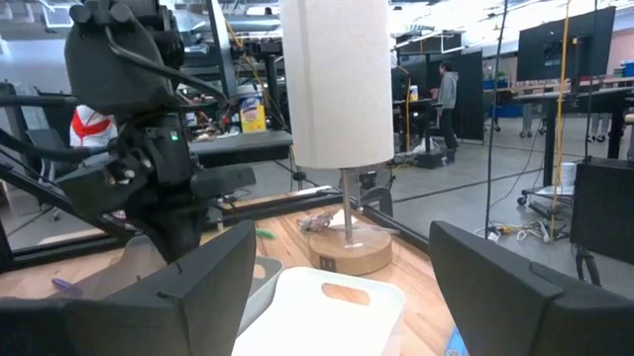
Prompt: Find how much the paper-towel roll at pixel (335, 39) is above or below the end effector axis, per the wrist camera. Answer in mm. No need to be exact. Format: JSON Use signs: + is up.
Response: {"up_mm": 81}

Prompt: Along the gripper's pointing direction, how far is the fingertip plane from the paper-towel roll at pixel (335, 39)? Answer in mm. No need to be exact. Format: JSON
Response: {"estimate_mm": 330}

